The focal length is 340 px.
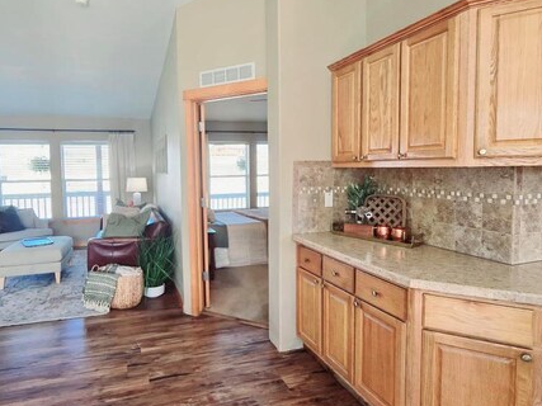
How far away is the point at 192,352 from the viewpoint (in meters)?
2.72

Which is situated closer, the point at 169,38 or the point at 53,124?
the point at 169,38

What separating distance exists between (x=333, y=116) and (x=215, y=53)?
1.28 meters

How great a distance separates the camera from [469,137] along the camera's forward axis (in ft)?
5.99

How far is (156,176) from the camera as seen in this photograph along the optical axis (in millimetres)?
5949

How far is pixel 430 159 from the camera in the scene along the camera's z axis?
78.9 inches

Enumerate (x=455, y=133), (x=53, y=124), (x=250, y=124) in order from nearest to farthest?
(x=455, y=133)
(x=53, y=124)
(x=250, y=124)

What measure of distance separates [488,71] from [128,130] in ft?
20.0

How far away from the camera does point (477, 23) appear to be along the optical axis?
1745mm

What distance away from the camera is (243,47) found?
2.92m

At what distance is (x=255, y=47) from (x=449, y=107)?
1670mm

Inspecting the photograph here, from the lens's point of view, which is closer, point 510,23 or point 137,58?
point 510,23

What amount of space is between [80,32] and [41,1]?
56 cm

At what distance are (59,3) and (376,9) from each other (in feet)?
10.0

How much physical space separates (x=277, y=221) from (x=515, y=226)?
1422mm

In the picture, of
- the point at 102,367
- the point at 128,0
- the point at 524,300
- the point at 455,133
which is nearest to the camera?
the point at 524,300

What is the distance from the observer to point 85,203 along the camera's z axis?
6.32 meters

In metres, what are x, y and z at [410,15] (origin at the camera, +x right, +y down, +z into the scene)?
(0.93, -1.29, 2.43)

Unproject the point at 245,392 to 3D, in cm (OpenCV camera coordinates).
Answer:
(-19, 124, 228)

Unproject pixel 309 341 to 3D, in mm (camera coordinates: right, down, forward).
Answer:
(248, 1012, 2612)

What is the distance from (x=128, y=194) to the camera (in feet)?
21.6

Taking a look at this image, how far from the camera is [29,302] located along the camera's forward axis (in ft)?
11.3

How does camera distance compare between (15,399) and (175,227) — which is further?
(175,227)
